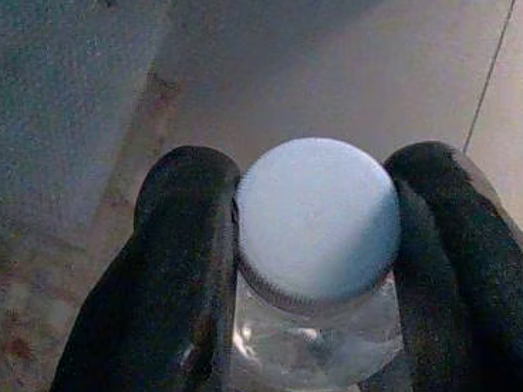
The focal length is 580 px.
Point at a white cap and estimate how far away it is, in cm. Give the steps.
Pixel: (317, 203)
Edge pixels: (313, 138), (323, 305)
Size in the image = sqrt((323 - 313)^2 + (305 - 138)^2) = 167 px
True size: about 2.6 cm
Distance from the camera = focal length * true size / size in the image = 580 * 2.6 / 167 = 9.0 cm
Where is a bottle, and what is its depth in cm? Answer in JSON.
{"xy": [294, 183], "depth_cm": 9.0}
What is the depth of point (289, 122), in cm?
62.0
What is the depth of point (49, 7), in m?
0.625
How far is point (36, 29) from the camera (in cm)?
62.6
